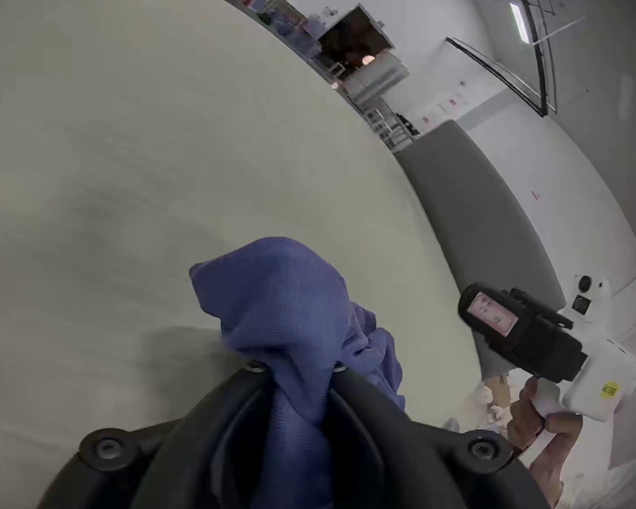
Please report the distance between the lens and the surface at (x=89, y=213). about 10.9 cm
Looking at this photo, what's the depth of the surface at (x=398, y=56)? about 546.6 cm
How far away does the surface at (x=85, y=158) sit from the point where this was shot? about 11.3 cm
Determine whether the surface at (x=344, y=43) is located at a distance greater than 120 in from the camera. yes
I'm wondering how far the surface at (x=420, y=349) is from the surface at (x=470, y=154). about 131.3 cm
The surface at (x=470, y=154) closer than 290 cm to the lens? yes
